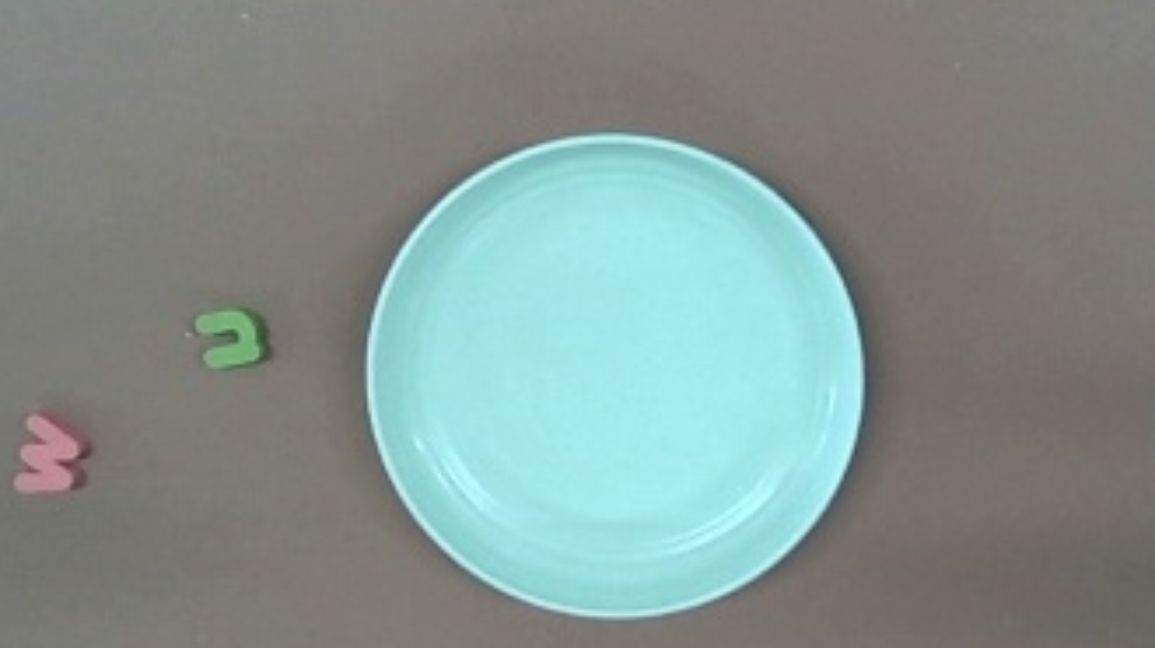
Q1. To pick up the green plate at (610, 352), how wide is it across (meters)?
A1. 0.198

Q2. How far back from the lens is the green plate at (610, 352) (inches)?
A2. 22.0

